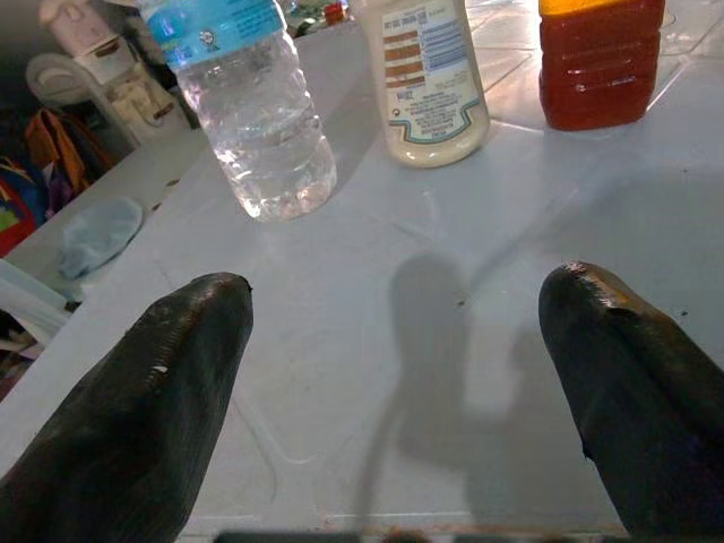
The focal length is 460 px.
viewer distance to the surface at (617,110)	234 millimeters
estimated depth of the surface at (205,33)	203 millimeters
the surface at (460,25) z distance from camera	225 millimeters
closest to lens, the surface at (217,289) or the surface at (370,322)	The surface at (217,289)
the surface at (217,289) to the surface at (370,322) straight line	109 millimeters
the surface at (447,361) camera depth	164 millimeters
